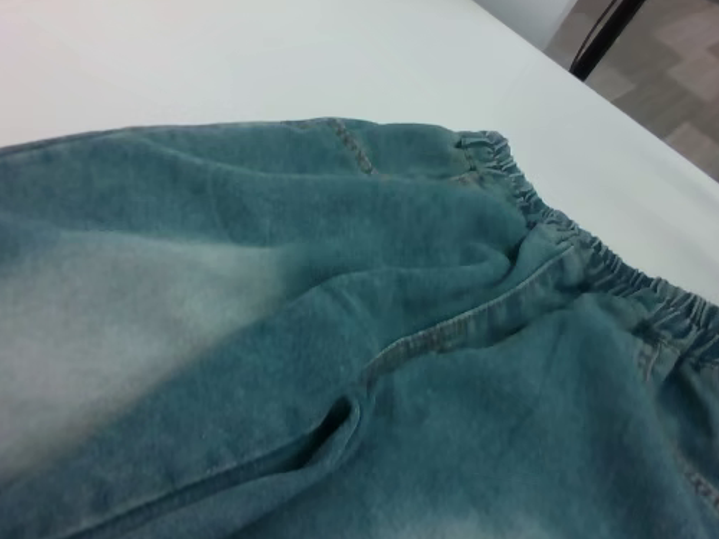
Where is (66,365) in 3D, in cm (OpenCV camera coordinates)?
(-10.4, 3.4, 31.0)

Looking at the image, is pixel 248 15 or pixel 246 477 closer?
pixel 246 477

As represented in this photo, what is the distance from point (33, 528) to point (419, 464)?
0.528 ft

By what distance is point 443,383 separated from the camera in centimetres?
38.7

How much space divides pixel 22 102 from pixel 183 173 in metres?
0.09

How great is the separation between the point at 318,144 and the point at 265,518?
24.3 centimetres

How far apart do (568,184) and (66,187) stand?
1.250 feet

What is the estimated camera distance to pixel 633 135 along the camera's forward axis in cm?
77.8

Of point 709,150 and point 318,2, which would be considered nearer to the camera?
point 318,2

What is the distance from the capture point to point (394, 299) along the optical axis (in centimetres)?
39.6

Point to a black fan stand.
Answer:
(621, 7)

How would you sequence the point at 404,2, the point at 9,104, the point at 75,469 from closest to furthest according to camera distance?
the point at 75,469, the point at 9,104, the point at 404,2

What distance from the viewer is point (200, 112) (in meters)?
0.48

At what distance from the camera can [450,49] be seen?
28.85 inches

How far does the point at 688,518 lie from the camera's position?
381 mm

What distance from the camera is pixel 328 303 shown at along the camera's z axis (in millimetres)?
363

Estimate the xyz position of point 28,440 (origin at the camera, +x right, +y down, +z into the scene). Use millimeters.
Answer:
(-107, 55, 282)

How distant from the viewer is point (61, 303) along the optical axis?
32.9 centimetres
